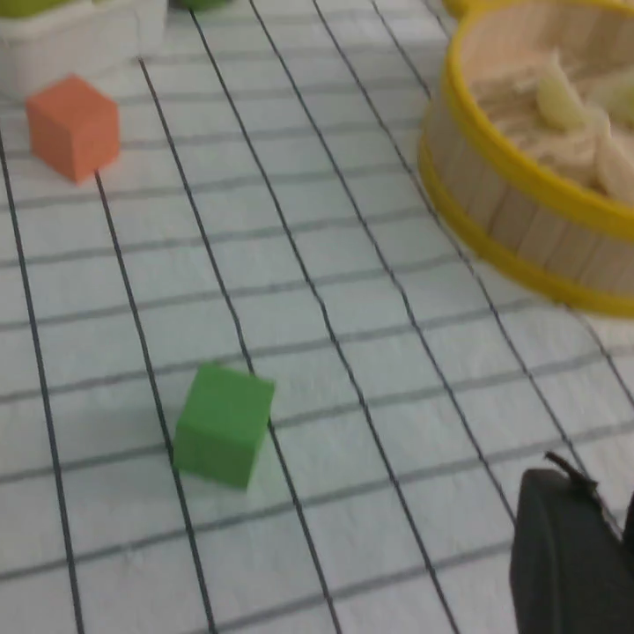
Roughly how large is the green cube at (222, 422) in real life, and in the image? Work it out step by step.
Real span ≈ 4.9 cm
Endpoints: (205, 477), (239, 373)
Span in pixels = sqrt((239 - 205)^2 + (477 - 373)^2) = 109 px
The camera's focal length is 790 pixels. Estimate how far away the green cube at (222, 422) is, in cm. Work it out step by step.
Depth = focal length * real span / span in pixels = 790 * 4.9 / 109 = 35.5 cm
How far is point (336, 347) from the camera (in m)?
0.42
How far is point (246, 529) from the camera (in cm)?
34.5
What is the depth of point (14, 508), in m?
0.33
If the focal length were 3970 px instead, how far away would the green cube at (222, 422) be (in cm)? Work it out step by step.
Depth = focal length * real span / span in pixels = 3970 * 4.9 / 109 = 178.5 cm
